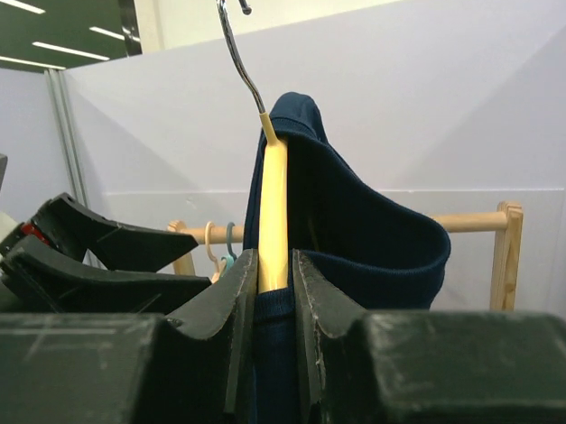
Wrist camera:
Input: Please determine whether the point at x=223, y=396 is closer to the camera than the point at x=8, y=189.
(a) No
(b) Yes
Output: b
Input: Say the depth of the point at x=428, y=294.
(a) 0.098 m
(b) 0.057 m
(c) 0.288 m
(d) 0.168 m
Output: d
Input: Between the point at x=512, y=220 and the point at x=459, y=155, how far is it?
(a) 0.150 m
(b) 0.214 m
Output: b
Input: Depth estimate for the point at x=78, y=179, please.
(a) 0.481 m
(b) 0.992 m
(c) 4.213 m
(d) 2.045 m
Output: b
